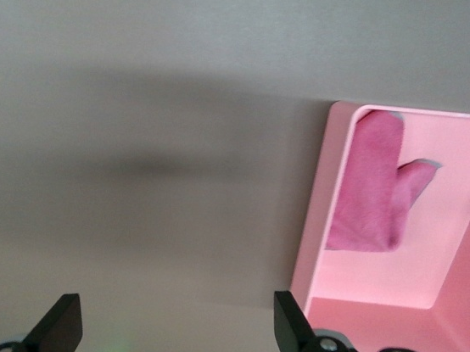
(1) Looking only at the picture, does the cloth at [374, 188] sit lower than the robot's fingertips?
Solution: No.
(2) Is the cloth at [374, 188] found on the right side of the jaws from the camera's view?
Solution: Yes
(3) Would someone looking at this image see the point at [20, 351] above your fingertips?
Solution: No.
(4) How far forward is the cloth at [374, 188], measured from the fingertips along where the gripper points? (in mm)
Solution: It's 243 millimeters.
